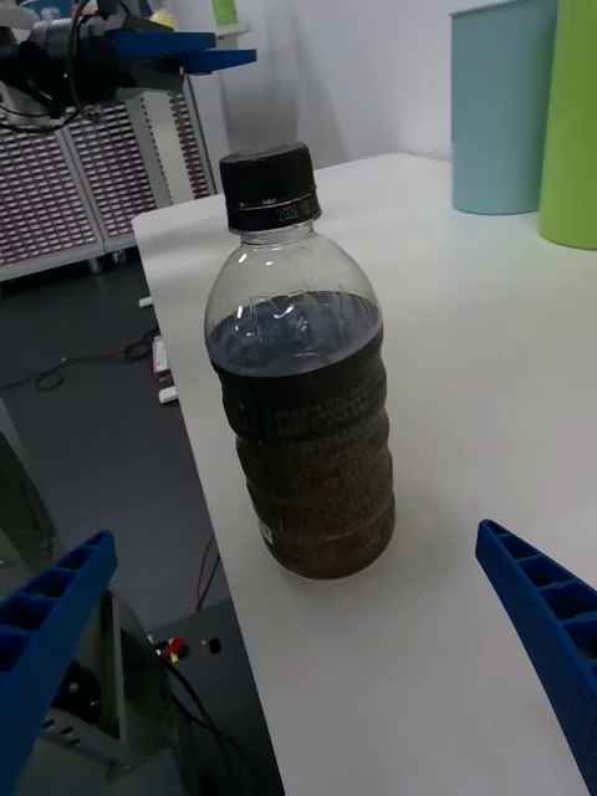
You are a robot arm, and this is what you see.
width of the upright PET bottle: 6.0 cm.
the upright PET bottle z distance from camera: 16.4 cm.
